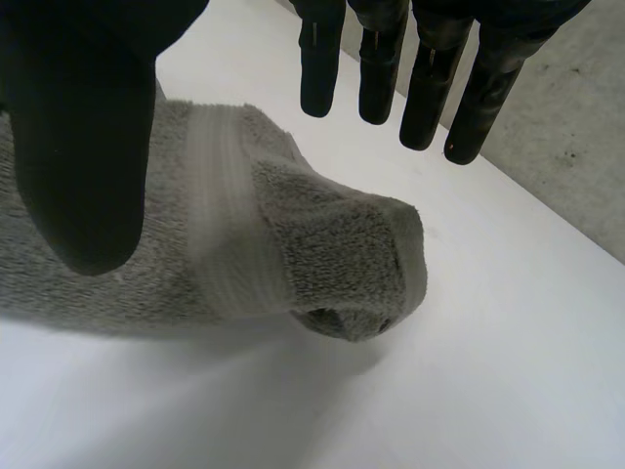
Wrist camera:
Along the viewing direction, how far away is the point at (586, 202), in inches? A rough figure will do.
22
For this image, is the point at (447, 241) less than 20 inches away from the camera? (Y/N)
Y
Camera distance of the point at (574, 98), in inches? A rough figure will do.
21
